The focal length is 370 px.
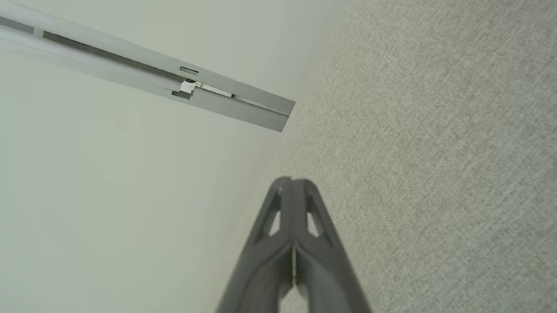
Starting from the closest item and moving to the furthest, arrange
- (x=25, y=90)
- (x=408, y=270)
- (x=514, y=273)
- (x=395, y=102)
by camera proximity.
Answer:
(x=514, y=273), (x=408, y=270), (x=395, y=102), (x=25, y=90)

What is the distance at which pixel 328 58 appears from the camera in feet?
1.186

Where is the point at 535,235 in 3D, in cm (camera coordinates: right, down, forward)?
(9.4, 2.9, 13.3)

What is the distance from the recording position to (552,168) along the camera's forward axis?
0.438ft

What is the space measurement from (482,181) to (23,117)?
583 millimetres

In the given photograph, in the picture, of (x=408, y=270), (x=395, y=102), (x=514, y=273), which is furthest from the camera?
(x=395, y=102)

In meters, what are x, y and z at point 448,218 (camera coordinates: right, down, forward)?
(0.079, 0.029, 0.169)

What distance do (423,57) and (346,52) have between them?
4.56 inches

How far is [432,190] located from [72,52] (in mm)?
501

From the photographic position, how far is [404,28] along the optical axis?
0.811 ft

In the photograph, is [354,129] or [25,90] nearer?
[354,129]

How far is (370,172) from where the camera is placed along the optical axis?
0.234 metres

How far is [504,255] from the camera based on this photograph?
0.464 feet

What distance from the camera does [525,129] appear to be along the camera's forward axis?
0.147 meters

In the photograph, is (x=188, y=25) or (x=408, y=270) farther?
(x=188, y=25)

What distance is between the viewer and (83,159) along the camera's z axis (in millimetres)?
566

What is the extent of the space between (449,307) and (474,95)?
98mm

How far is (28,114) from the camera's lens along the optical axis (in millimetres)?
522

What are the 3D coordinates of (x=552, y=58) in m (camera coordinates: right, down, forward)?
(0.109, -0.039, 0.144)

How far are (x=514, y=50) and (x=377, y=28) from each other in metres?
0.135

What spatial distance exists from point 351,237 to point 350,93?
0.389ft

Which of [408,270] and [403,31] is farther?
[403,31]

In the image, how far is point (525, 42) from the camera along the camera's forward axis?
0.157 metres
